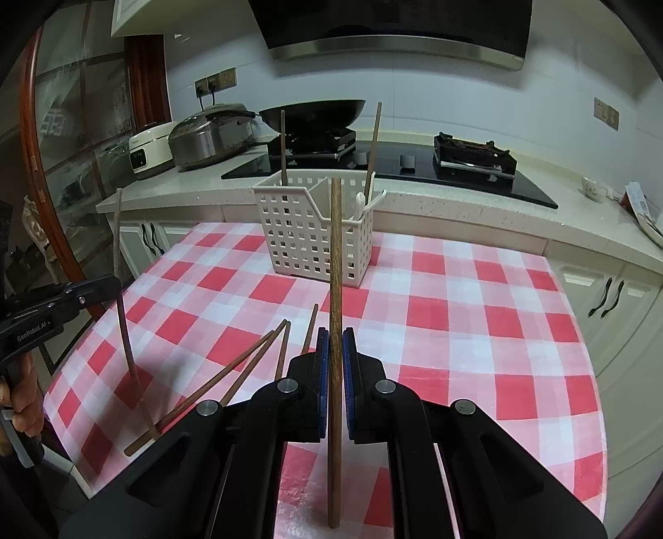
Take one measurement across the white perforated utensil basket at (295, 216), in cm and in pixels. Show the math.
True span ≈ 16.3 cm
Edges: (304, 276), (323, 169)
Span in the image = √((323 − 304)² + (276 − 169)²) = 109 px
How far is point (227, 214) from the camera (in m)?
0.574
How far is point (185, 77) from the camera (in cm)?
84.9
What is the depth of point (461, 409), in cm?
6.3
